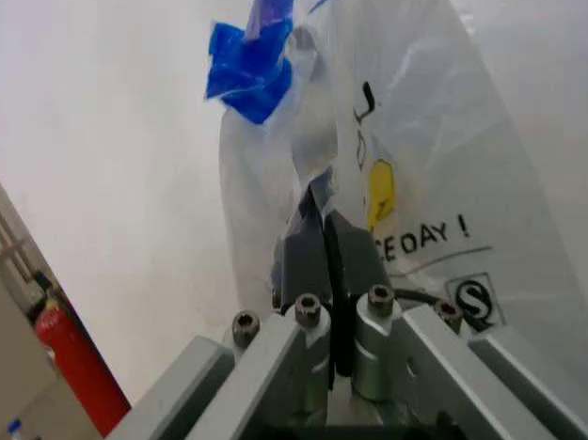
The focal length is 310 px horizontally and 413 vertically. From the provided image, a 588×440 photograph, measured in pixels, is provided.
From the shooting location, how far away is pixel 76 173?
2.066ft

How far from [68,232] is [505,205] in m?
0.852

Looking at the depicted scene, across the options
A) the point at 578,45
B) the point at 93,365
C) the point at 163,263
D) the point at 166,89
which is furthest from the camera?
the point at 93,365

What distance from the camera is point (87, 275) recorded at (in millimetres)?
719

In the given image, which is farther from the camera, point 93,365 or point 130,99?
point 93,365

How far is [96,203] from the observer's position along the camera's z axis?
0.640m

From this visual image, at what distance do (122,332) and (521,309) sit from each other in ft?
2.677

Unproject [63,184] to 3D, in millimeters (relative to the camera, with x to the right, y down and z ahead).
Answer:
(-500, -57, 649)

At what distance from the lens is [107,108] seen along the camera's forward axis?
0.559m

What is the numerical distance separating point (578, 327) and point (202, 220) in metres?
0.594

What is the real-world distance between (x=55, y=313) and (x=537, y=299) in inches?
40.74

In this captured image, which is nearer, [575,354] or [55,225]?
[575,354]

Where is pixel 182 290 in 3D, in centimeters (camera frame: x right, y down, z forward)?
(-23.8, 11.3, 64.3)

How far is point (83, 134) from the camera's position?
594 mm

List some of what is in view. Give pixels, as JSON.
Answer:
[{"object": "garbage bag", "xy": [415, 180]}]

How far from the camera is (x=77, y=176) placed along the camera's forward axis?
63.1 cm

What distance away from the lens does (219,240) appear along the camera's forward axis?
1.885 ft

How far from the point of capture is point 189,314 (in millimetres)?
657
